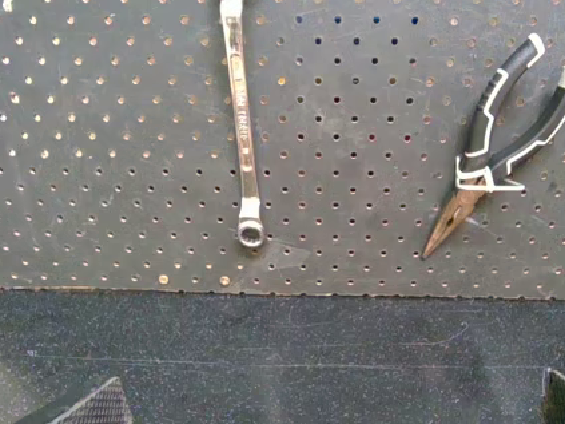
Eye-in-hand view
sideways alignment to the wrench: left 7.4 cm
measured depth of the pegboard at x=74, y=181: 33.7 cm
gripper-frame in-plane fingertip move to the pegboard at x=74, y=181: left 21.2 cm, down 3.5 cm
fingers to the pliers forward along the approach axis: 23.0 cm
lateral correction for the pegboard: left 21.2 cm
